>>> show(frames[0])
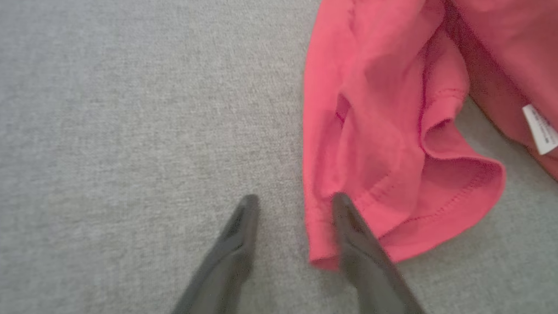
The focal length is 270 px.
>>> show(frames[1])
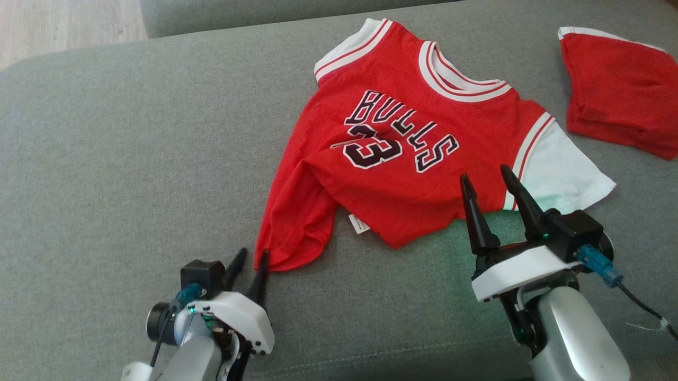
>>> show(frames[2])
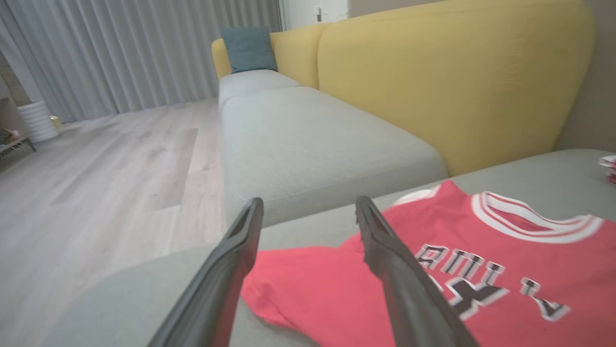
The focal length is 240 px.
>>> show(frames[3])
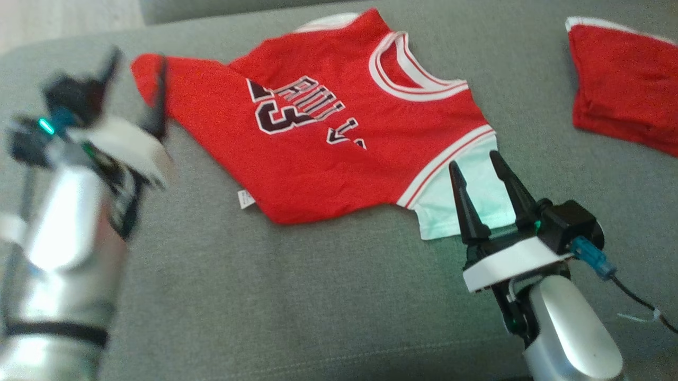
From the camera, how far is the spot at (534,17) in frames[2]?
Depth: 43.0 cm.
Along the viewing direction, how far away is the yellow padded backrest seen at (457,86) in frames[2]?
56.4 cm from the camera.
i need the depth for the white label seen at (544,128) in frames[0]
The depth is 12.1 cm.
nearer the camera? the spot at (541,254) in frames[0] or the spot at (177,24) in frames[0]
Should be the spot at (541,254) in frames[0].
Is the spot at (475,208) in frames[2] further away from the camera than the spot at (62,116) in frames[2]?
no
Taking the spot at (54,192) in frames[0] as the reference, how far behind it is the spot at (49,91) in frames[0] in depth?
Estimated 2.5 cm.
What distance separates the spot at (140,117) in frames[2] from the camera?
The spot at (140,117) in frames[2] sits about 262.7 cm away.
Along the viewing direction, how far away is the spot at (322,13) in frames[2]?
The spot at (322,13) in frames[2] sits about 185.5 cm away.
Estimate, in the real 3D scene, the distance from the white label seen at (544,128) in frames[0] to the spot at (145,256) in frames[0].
Just about 18.3 cm.
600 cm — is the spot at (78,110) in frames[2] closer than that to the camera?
yes
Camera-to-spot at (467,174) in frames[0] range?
It's 11.0 cm away.
